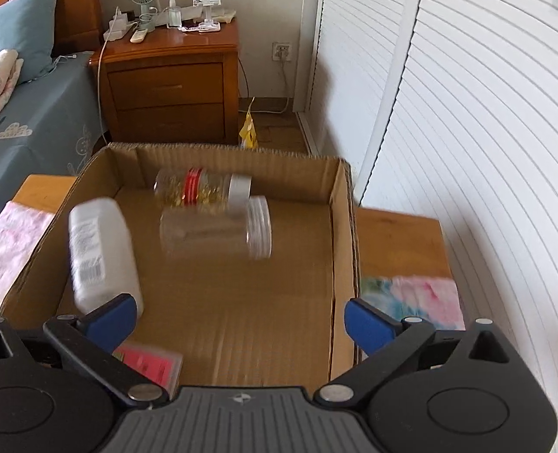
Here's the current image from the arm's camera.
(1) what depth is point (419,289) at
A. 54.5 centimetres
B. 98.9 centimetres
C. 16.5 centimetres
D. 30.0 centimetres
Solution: D
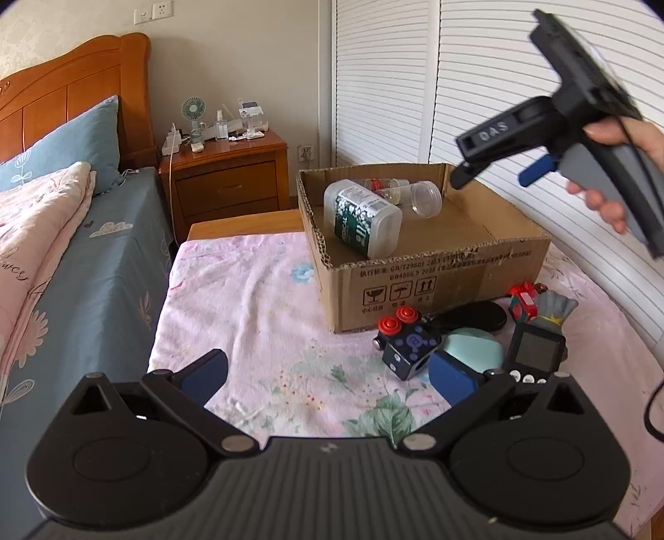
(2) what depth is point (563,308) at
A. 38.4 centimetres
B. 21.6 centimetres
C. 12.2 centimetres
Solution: B
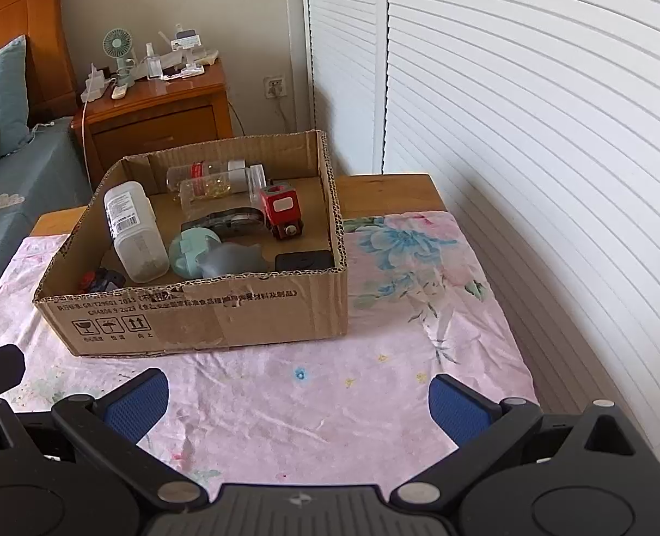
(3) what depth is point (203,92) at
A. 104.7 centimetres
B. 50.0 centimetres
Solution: A
